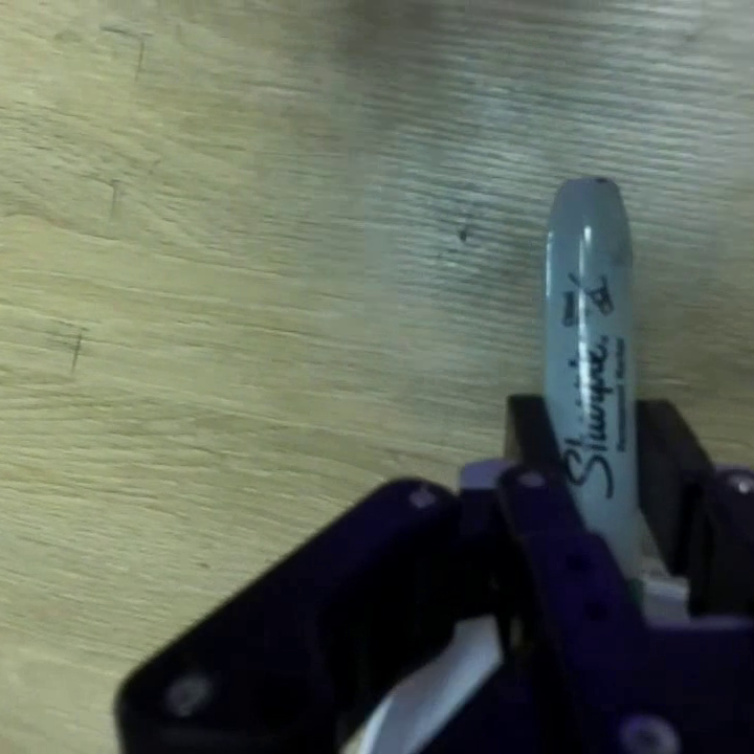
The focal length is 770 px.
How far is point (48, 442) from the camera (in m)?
0.309
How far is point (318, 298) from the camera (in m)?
0.292
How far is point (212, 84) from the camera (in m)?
0.298
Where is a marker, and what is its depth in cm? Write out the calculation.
Pixel: (589, 303)
Edge pixels: (544, 382), (632, 377)
Apparent size = sqrt((632 - 544)^2 + (382 - 377)^2) = 88 px
Physical size ≈ 1.9 cm
Distance = focal length * physical size / apparent size = 770 * 1.9 / 88 = 16.6 cm
